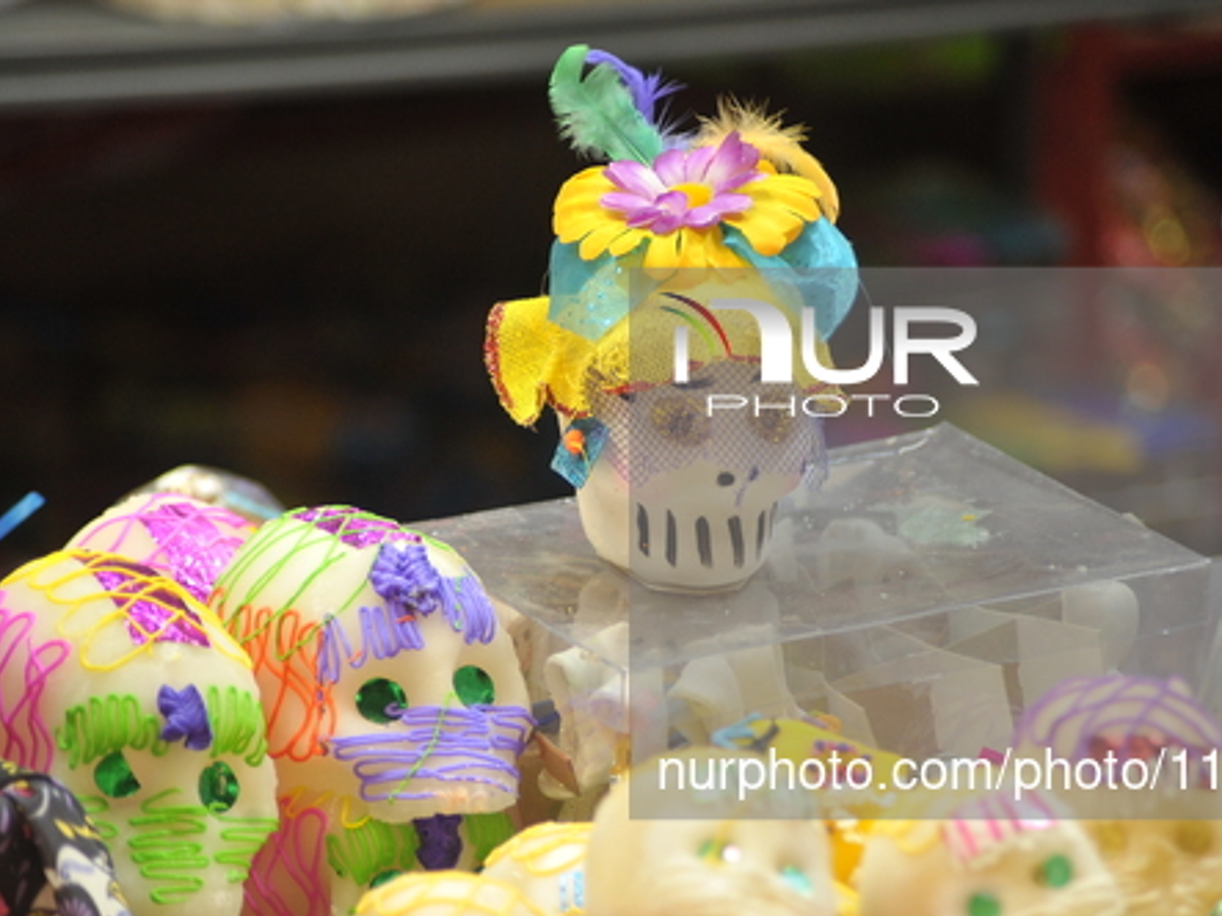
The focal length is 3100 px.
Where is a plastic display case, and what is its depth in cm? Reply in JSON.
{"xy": [850, 608], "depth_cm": 85.3}
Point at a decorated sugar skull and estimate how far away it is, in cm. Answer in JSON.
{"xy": [674, 329], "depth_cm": 84.7}
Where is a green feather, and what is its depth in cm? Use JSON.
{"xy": [599, 111], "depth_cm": 88.5}
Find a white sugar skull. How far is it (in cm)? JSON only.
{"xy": [368, 724], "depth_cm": 84.5}
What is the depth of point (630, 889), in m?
0.686
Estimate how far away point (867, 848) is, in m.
0.700
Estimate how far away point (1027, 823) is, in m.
0.688
